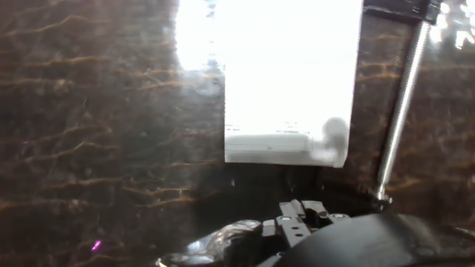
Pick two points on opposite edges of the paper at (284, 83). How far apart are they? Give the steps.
Real size ≈ 15.2 cm
Edges: (225, 83), (353, 83)
Size in pixels = 353 − 225 = 128 px
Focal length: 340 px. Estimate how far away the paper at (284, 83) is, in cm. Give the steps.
Depth = focal length × real size / size in pixels = 340 × 15.2 / 128 = 40.4 cm
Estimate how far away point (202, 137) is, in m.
0.417
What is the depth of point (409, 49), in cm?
41.1
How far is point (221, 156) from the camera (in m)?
0.422
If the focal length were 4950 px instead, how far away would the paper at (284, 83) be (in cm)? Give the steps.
Depth = focal length × real size / size in pixels = 4950 × 15.2 / 128 = 587.8 cm
